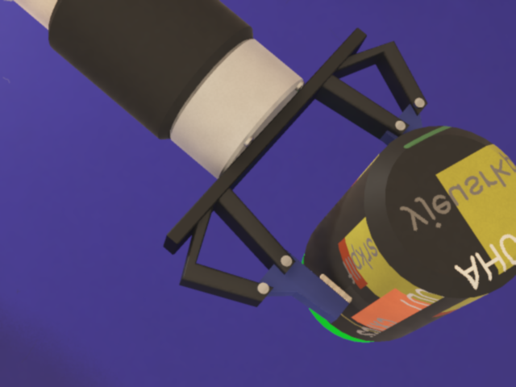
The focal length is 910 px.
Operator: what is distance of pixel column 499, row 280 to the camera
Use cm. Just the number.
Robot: 32.6
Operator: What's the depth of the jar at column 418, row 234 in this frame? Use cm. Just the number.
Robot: 32.2
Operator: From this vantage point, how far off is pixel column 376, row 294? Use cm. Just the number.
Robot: 35.0
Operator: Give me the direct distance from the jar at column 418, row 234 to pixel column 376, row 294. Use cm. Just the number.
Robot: 3.9
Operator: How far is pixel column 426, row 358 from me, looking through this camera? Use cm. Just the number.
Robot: 73.3
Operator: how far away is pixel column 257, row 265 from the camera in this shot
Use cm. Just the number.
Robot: 74.3
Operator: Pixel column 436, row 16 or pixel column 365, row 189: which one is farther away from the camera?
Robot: pixel column 436, row 16
